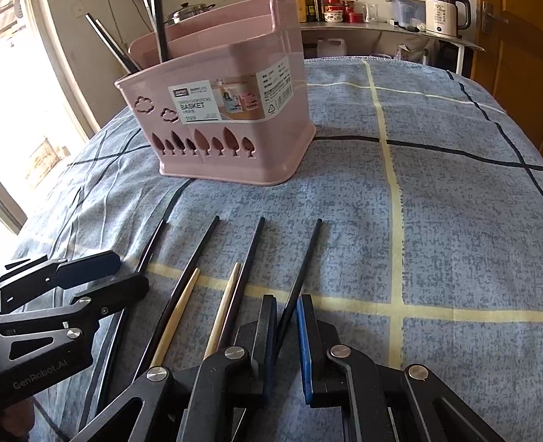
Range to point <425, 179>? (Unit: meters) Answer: 0.162 m
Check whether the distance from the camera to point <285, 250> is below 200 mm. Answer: Yes
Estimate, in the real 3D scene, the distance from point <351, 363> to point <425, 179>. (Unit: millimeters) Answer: 152 mm
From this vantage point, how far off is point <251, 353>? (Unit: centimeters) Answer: 8.0 cm
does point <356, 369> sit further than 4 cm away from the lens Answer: Yes
